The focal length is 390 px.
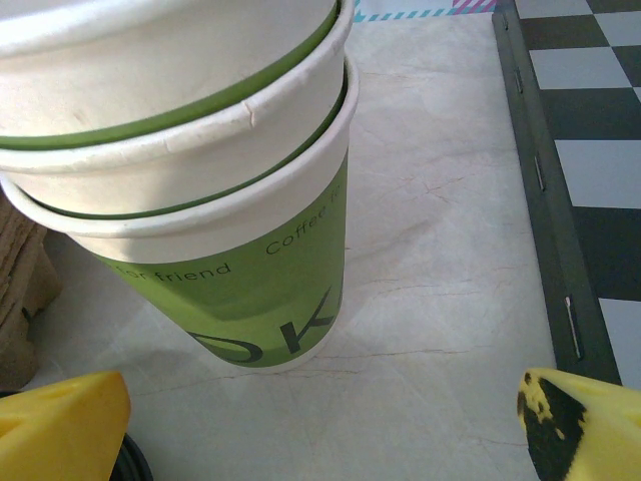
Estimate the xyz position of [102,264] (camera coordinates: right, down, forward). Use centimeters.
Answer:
(-11.7, 1.2, 21.5)

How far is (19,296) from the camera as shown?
0.151 meters

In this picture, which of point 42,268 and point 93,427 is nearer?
point 93,427

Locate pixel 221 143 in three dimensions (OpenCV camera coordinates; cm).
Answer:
(-1.5, -1.6, 6.4)

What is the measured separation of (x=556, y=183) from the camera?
0.161 meters

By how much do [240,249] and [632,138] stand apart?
0.577ft

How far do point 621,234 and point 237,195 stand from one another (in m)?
0.138

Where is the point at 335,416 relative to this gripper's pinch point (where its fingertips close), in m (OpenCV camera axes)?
(0.006, 0.032, 0.058)

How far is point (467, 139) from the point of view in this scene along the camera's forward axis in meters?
0.240

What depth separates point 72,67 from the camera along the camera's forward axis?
50 millimetres

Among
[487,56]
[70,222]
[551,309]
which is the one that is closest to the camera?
[70,222]

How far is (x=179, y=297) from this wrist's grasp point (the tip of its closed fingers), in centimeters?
4.2

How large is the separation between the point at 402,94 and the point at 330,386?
0.211 m

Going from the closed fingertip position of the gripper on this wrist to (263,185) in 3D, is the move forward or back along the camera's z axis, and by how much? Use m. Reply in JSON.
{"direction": "back", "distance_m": 0.020}

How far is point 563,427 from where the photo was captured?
0.076 meters

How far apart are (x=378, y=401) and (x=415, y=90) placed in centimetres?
21.8

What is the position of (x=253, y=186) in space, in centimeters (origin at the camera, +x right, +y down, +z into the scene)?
(-1.1, -1.0, 7.3)

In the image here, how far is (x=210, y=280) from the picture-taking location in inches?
3.61

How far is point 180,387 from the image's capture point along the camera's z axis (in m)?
0.166

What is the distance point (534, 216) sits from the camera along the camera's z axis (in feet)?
0.616

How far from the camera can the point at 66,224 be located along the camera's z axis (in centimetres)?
7.6

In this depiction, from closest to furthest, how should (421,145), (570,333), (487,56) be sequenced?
(570,333) < (421,145) < (487,56)

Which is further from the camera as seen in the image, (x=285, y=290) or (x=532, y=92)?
(x=532, y=92)

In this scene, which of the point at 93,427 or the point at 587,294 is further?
the point at 587,294

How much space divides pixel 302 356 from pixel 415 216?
9.6 cm

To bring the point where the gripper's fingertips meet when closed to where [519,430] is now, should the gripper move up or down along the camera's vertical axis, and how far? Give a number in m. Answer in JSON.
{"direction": "down", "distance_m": 0.032}

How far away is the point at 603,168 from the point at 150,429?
8.27 inches
